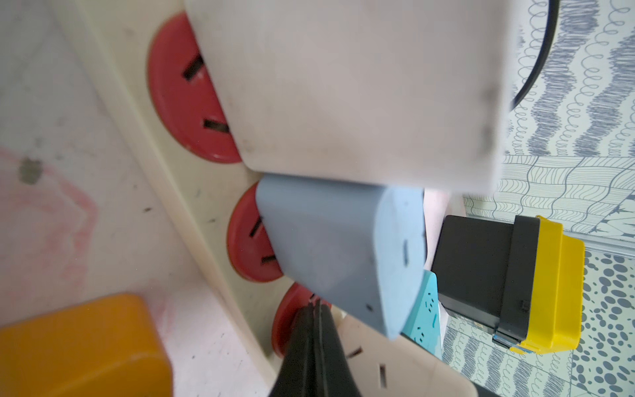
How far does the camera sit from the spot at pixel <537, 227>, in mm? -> 339 millimetres
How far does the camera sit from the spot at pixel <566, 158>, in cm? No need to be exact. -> 39 centimetres
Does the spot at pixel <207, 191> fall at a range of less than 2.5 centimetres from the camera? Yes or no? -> No
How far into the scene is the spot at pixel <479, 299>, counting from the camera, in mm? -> 346 millimetres
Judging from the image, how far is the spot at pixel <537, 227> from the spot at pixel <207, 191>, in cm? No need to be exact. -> 47 centimetres
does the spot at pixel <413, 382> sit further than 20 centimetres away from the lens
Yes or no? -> No
